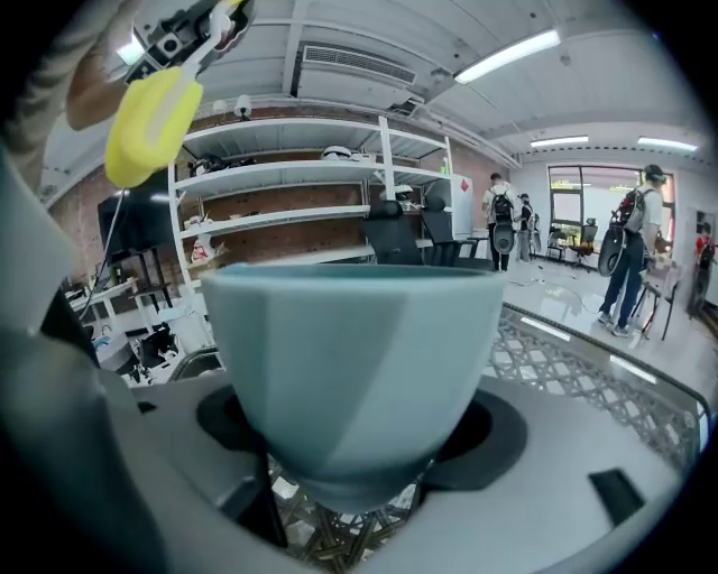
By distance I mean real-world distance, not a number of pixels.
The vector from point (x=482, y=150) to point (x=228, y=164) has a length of 457.7cm.
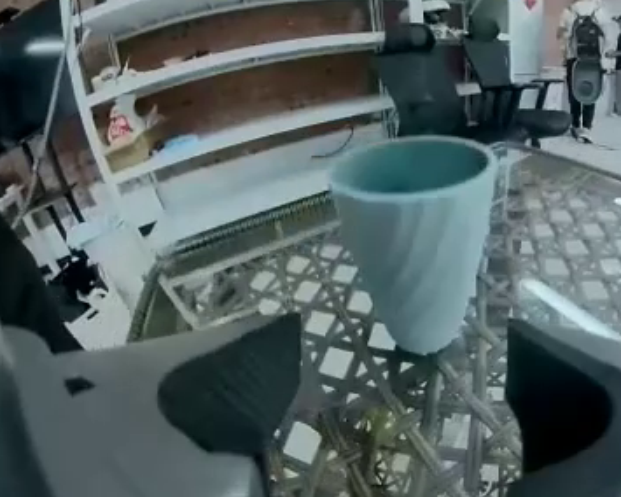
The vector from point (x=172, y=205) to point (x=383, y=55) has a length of 183.2cm.
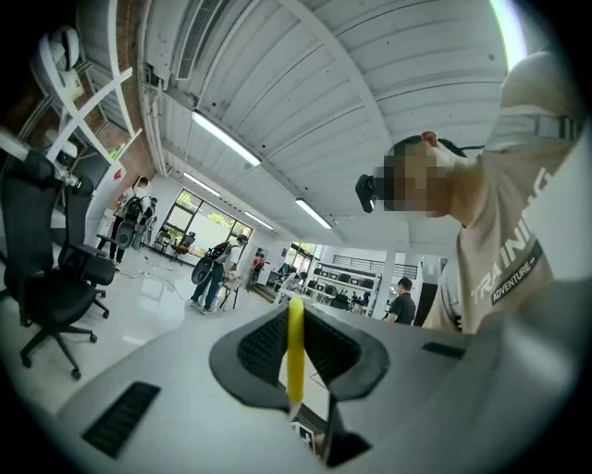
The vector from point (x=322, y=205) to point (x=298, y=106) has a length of 213.1cm.
